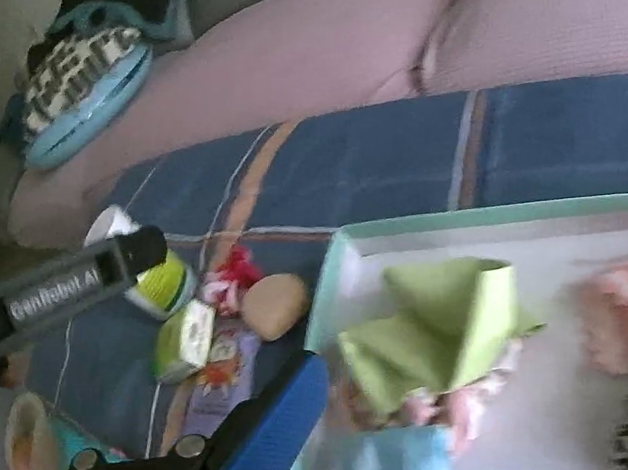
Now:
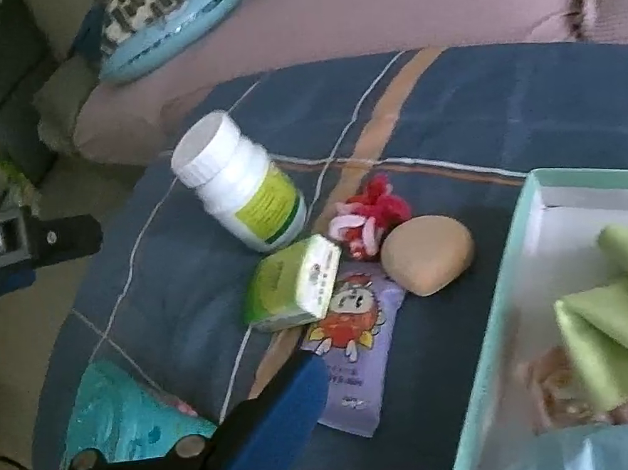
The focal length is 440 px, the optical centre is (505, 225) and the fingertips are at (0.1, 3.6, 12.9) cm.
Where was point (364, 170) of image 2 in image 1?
[233, 241]
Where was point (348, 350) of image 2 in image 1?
[222, 390]
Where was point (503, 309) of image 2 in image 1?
[317, 345]
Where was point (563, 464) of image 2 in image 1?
[351, 462]
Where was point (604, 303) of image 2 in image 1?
[381, 331]
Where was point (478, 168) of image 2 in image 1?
[314, 229]
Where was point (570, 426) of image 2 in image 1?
[367, 432]
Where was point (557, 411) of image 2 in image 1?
[361, 421]
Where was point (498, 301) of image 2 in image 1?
[311, 339]
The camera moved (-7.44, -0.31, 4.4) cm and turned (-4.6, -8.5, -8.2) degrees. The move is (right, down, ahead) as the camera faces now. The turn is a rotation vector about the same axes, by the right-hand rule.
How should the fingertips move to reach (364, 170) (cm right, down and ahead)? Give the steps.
In image 1: (233, 241)
Lens distortion: too large to triangulate
Depth by eye: about 29.4 cm
Right of the camera: about -9.8 cm
Down from the camera: about -3.9 cm
From the fingertips = (right, down, depth) - fingertips = (-9.8, -3.9, 29.4) - (0.1, 3.6, 12.9) = (-9.9, -7.5, 16.5) cm
Would the fingertips close on that exact spot? no
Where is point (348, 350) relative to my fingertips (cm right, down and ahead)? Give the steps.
In image 1: (222, 390)
Lens distortion: too large to triangulate
Depth by eye: about 20.5 cm
Right of the camera: about -7.9 cm
Down from the camera: about 6.3 cm
From the fingertips = (right, down, depth) - fingertips = (-7.9, 6.3, 20.5) - (0.1, 3.6, 12.9) = (-8.0, 2.7, 7.6) cm
Would the fingertips close on that exact spot? no
